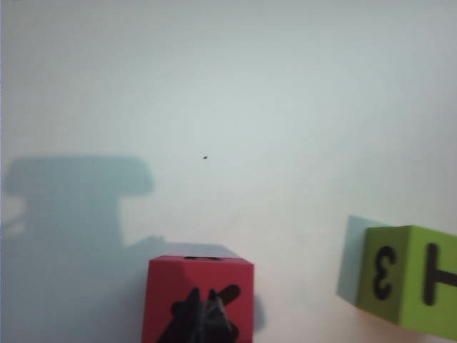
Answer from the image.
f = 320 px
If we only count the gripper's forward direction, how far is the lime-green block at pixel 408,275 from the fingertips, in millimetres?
Approx. 53 millimetres
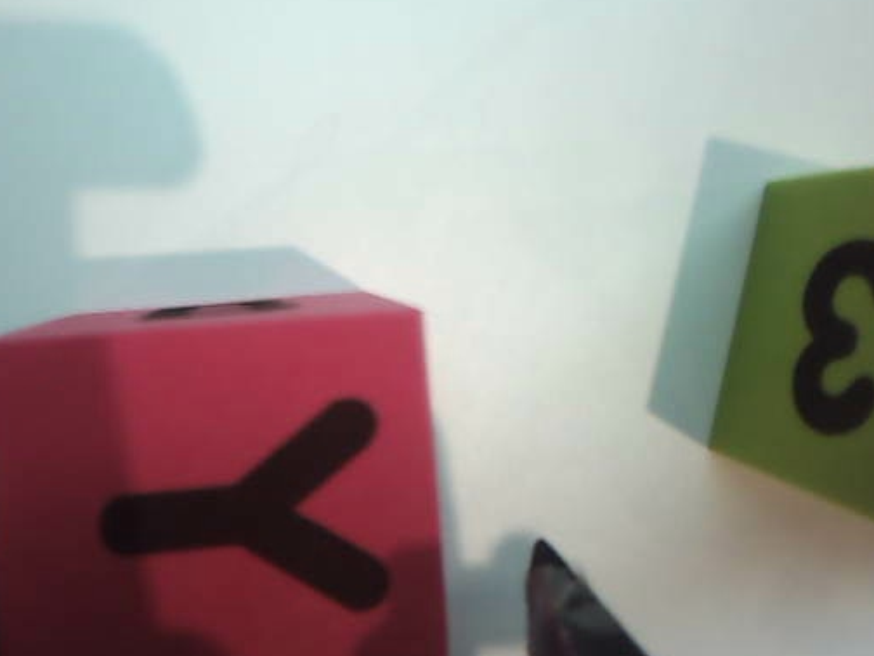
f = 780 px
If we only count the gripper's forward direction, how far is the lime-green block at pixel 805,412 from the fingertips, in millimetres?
Approx. 33 millimetres
